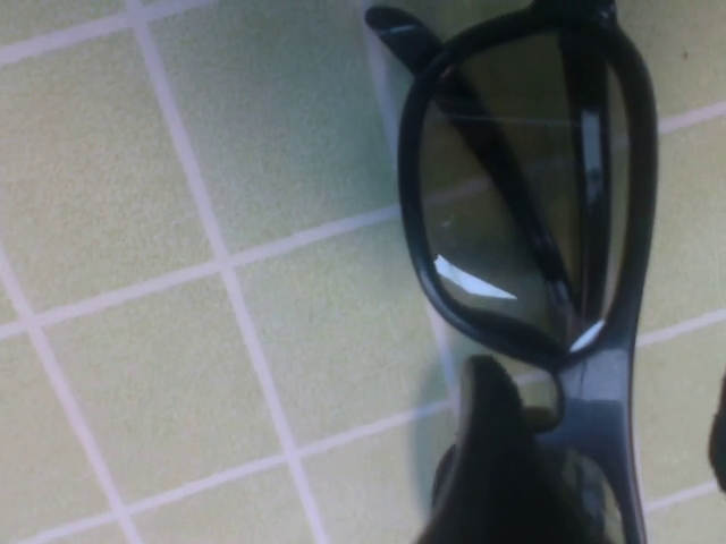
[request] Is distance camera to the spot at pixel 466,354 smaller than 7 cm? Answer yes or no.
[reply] No
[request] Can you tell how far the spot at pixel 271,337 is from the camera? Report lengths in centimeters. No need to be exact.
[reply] Somewhere near 15 cm.
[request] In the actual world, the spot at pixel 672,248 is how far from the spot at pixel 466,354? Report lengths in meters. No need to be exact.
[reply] I'd say 0.05 m.
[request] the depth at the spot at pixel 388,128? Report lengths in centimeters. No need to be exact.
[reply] It's 14 cm away.
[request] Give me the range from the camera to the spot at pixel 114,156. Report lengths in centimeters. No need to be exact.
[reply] Roughly 14 cm.
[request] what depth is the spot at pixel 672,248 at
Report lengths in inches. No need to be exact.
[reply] That's 6 in.
